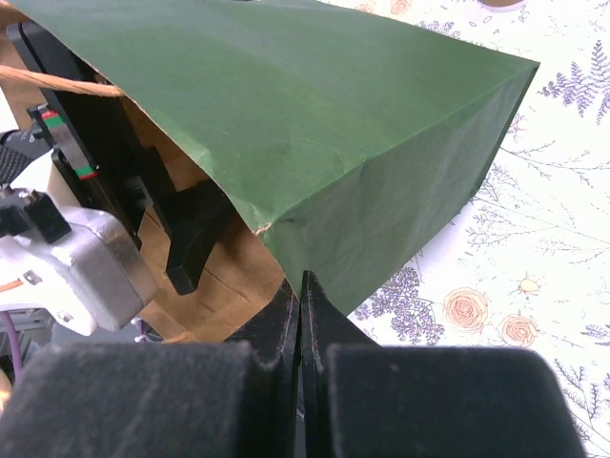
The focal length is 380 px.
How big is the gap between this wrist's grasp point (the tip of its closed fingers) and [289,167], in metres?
0.050

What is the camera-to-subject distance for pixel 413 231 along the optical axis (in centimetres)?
21.6

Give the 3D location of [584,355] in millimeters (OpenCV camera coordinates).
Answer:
(209, 91, 277)

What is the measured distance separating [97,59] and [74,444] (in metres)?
0.139

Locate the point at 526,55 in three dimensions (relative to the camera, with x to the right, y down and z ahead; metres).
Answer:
(0.190, -0.152, 0.318)

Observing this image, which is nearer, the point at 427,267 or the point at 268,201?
the point at 268,201

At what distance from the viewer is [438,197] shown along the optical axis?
226 millimetres

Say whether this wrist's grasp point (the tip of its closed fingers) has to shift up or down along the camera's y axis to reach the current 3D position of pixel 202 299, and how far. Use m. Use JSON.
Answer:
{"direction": "down", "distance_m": 0.022}

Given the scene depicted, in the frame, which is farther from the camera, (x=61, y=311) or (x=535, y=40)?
(x=535, y=40)

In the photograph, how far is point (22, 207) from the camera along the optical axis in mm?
120

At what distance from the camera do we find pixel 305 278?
5.24 inches

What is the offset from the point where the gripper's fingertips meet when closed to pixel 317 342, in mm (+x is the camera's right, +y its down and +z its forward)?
(4, 4, -69)

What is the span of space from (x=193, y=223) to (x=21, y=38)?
0.387 feet

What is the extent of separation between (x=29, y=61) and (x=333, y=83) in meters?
0.123

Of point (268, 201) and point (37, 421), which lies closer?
point (37, 421)

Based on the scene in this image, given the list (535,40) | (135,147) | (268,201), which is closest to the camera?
(268,201)

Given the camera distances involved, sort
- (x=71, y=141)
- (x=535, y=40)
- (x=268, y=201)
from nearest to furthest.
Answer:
(x=268, y=201) < (x=71, y=141) < (x=535, y=40)

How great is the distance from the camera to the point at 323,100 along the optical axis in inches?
5.81

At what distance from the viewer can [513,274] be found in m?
0.307

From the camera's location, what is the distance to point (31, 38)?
0.146 meters

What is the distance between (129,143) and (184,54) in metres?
0.086

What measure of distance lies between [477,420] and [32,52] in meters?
0.191

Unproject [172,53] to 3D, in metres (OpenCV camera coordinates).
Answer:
(-0.051, -0.069, 0.143)

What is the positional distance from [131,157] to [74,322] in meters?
0.102

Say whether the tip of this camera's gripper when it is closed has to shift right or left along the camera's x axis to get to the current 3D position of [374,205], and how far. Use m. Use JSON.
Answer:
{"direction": "right", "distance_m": 0.030}

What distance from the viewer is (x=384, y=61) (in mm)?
187

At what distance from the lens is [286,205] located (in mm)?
108
